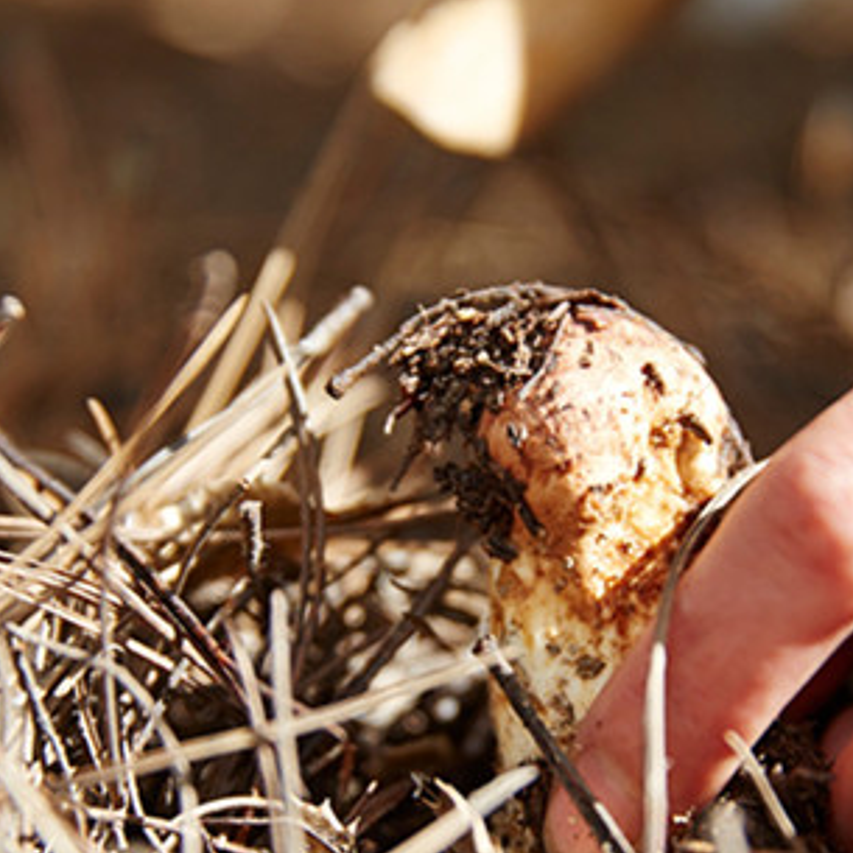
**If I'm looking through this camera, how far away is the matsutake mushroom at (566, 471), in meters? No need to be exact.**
0.20

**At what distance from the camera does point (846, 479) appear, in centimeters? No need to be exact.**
19

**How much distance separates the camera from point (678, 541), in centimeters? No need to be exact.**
21

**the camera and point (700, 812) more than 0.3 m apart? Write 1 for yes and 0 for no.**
0

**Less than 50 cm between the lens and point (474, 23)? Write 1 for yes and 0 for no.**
1

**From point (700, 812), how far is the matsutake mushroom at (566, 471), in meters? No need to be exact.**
0.04

